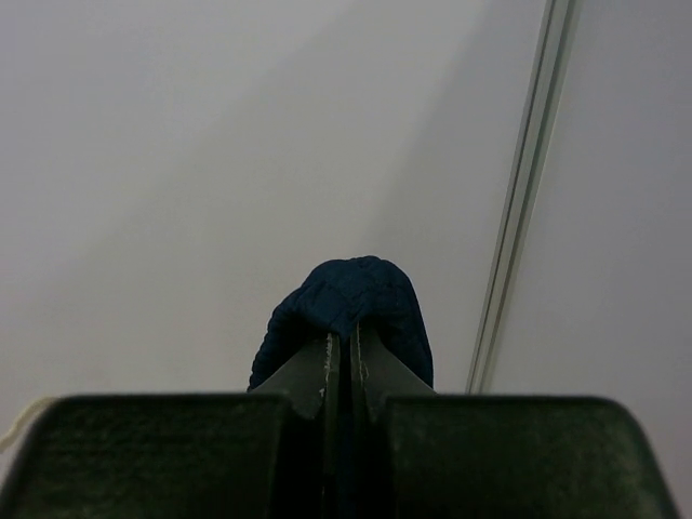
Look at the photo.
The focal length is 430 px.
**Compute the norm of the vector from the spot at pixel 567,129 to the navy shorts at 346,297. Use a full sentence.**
The navy shorts at 346,297 lie at a distance from the spot at pixel 567,129 of about 53 centimetres.

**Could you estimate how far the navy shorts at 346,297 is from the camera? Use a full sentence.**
From the look of it, the navy shorts at 346,297 are 12 centimetres from the camera.

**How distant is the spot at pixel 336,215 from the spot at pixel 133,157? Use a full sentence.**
The vector from the spot at pixel 133,157 to the spot at pixel 336,215 has a length of 25 centimetres.

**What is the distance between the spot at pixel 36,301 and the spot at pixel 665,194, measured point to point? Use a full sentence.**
The vector from the spot at pixel 36,301 to the spot at pixel 665,194 has a length of 72 centimetres.

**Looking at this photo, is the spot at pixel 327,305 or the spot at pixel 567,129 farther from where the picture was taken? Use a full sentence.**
Between the spot at pixel 327,305 and the spot at pixel 567,129, the more distant from the lens is the spot at pixel 567,129.

